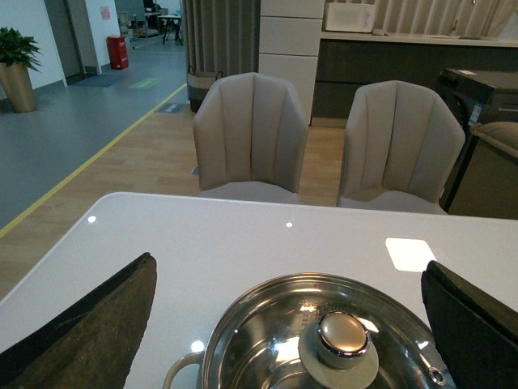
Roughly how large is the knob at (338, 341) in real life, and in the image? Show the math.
True span ≈ 4.4 cm
Edges: (323, 360), (357, 319)
Span in pixels = √((357 - 323)² + (360 - 319)²) = 53 px
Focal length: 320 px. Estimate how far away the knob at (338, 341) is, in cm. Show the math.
Depth = focal length × true span / span in pixels = 320 × 4.4 / 53 = 26.6 cm
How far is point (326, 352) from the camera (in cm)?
25.5
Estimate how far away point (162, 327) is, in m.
0.487
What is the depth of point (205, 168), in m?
1.420
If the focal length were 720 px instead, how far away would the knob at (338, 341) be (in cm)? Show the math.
Depth = focal length × true span / span in pixels = 720 × 4.4 / 53 = 59.8 cm
